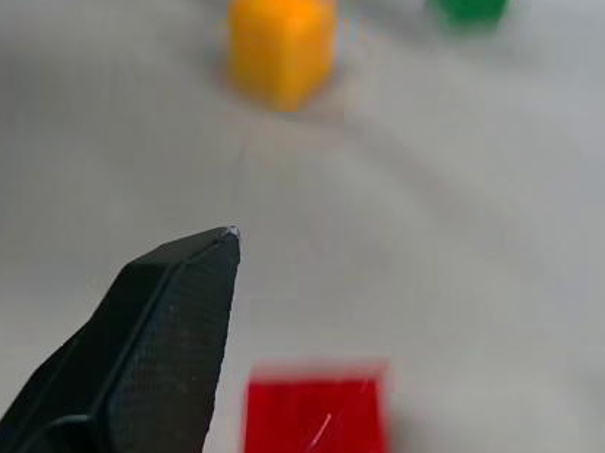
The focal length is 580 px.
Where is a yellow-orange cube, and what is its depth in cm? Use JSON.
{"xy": [280, 34], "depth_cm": 21.3}
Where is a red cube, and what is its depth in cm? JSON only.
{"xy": [318, 447], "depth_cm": 12.3}
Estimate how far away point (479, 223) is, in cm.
21.1
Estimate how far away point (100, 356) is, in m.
0.06
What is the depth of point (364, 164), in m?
0.22
